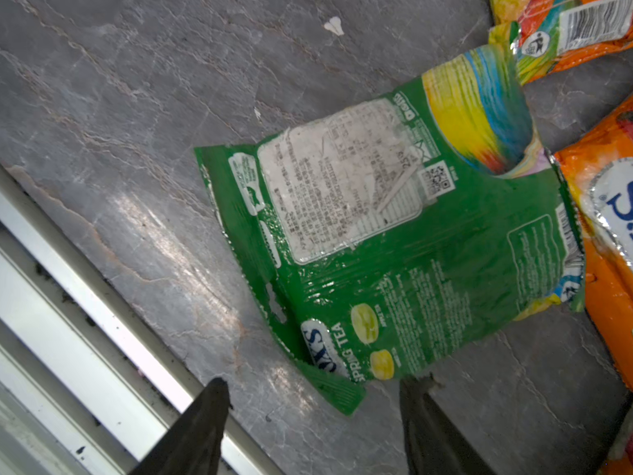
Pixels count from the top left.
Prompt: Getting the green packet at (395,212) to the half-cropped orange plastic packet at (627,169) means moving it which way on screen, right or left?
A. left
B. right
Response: B

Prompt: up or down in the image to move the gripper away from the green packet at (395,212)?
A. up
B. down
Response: B

